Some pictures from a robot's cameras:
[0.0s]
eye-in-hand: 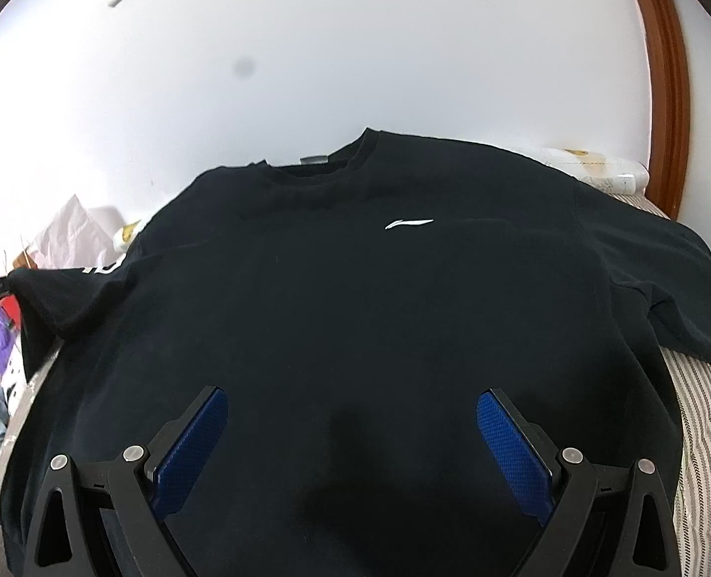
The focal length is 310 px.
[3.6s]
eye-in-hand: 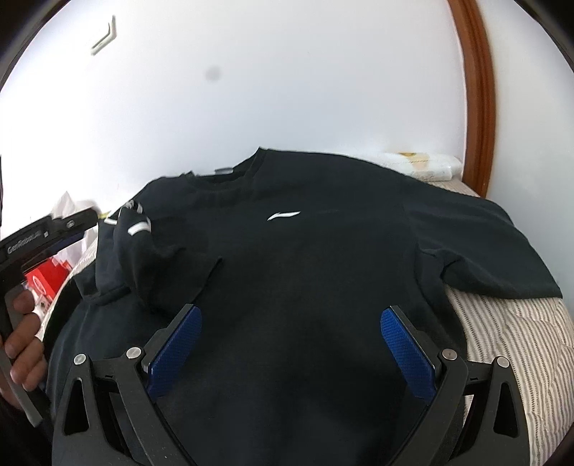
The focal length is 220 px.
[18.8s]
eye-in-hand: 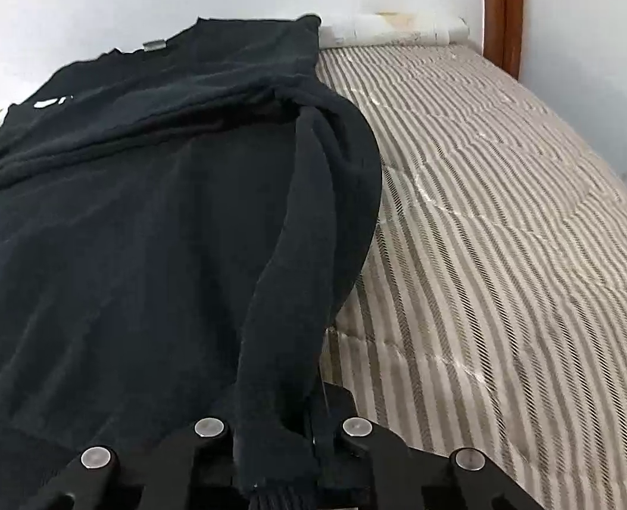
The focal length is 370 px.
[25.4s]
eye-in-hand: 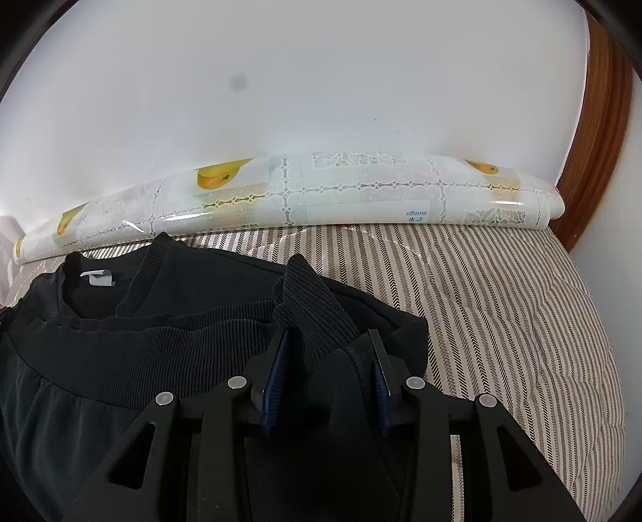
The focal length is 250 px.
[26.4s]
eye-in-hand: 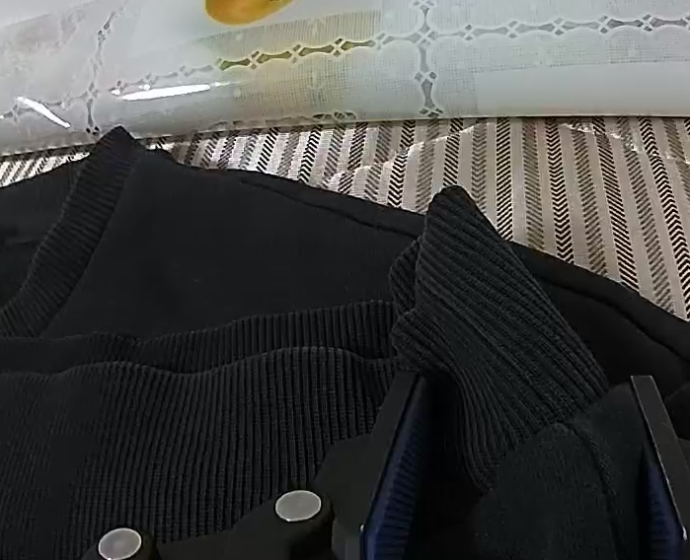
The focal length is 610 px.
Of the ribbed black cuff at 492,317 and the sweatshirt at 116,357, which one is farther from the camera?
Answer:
sweatshirt
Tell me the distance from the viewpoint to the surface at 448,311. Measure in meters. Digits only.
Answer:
0.120
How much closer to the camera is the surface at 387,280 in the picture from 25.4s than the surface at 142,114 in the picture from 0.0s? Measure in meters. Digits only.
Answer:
0.175
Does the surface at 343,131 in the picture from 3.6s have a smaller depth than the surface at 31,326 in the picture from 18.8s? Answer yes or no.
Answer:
no
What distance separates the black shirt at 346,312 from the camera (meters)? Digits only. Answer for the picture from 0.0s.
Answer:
0.209
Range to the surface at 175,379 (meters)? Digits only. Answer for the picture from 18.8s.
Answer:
0.145
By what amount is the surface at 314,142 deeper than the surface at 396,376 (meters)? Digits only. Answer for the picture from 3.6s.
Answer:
0.271
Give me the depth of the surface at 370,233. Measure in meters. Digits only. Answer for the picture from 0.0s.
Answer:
0.285
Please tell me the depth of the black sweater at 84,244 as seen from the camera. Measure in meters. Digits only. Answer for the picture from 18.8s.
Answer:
0.199
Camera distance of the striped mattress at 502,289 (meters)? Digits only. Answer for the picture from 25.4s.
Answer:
0.157
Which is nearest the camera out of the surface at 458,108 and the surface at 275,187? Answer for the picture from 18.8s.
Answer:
surface at 275,187
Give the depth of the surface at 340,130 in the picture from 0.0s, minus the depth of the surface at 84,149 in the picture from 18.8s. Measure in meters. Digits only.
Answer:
0.105
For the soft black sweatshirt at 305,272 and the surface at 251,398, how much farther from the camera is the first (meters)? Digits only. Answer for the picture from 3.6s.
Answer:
0.096
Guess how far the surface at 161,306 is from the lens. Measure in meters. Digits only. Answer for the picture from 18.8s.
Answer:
0.165
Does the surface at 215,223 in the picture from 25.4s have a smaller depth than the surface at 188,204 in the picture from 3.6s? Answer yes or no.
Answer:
yes
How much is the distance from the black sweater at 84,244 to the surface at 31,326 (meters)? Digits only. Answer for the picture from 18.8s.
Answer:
0.063
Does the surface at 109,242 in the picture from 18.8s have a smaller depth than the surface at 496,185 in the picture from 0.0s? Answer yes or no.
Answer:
yes
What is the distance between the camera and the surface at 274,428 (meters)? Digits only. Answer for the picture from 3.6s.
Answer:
0.105
